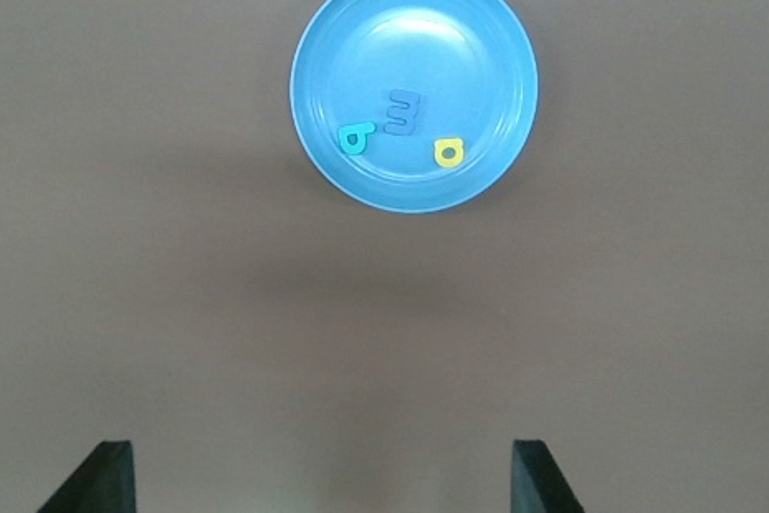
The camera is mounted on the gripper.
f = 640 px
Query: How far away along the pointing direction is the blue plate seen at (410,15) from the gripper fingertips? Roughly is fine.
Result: 14 inches more.
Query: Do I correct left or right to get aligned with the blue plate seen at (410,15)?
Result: Looks like right.
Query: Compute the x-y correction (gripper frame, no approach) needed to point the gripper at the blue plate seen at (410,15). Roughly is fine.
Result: It's 2 inches to the right and 7 inches up.
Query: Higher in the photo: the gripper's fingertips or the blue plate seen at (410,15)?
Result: In the photo, the blue plate seen at (410,15) appears higher than the gripper's fingertips.
